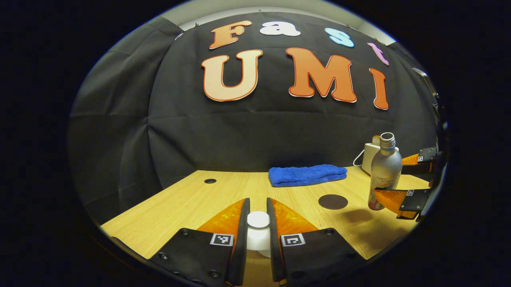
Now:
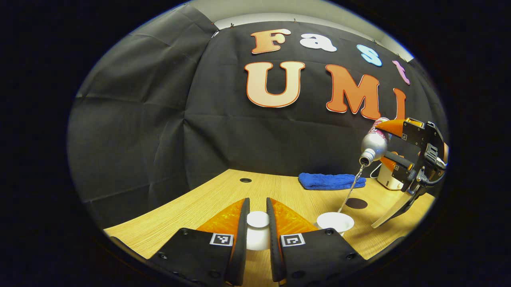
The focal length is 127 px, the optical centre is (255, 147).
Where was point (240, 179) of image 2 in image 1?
[205, 180]
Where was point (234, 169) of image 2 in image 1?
[203, 170]
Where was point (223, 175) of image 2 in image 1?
[189, 178]
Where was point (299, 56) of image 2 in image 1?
[258, 44]
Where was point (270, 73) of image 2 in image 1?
[226, 66]
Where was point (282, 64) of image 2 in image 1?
[238, 55]
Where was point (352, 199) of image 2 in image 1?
[328, 195]
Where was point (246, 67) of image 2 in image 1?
[203, 63]
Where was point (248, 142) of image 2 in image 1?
[210, 141]
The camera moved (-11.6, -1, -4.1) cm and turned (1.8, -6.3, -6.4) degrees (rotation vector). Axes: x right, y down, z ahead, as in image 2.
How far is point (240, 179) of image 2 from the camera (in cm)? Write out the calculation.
In image 1: (205, 180)
Lens distortion: too large to triangulate
Estimated depth ~ 59.7 cm
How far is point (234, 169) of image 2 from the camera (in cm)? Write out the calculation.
In image 1: (203, 170)
Lens distortion: too large to triangulate
Estimated depth ~ 73.2 cm
